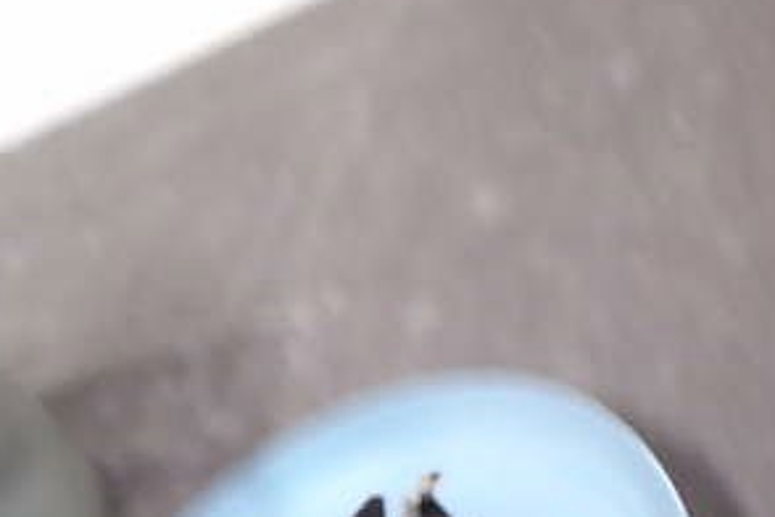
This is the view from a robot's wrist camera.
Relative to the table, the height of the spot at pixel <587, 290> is 0 mm.
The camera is 247 mm above the table.
